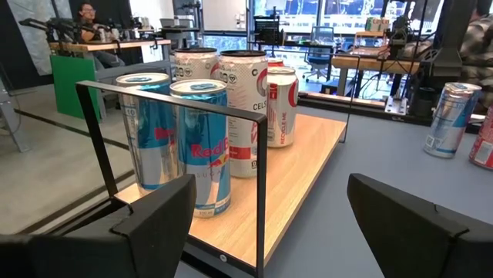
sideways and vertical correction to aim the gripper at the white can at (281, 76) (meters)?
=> 0.037 to the right; 0.020 up
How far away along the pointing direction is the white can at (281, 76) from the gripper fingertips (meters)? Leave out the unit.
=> 0.285
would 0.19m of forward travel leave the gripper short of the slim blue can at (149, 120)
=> Nope
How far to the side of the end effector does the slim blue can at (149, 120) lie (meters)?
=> 0.110 to the left
